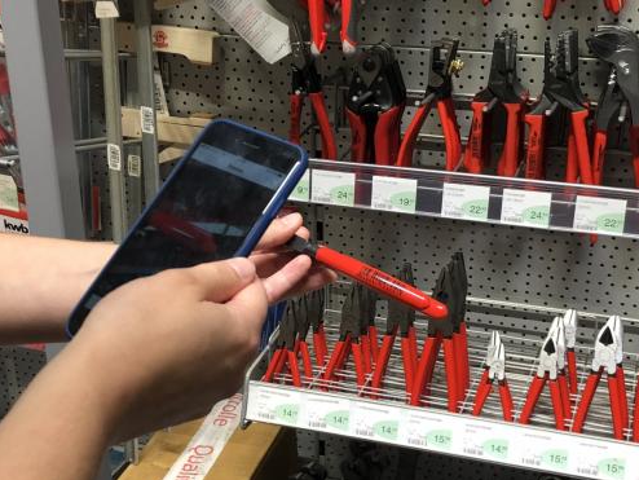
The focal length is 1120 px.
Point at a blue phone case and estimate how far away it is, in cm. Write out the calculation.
Position in the image: (254, 228)
Opposite edges: (65, 326), (305, 153)
Apparent size = sqrt((305 - 65)^2 + (326 - 153)^2) = 296 px
True size: about 15.3 cm
Depth = focal length * true size / apparent size = 1120 * 15.3 / 296 = 57.9 cm
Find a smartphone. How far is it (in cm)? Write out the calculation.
Position in the image: (203, 207)
Opposite edges: (66, 326), (289, 142)
Apparent size = sqrt((289 - 66)^2 + (326 - 142)^2) = 289 px
True size: about 15.0 cm
Depth = focal length * true size / apparent size = 1120 * 15.0 / 289 = 58.1 cm
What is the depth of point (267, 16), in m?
0.822
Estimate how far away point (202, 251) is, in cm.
57.5
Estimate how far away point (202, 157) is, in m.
0.600
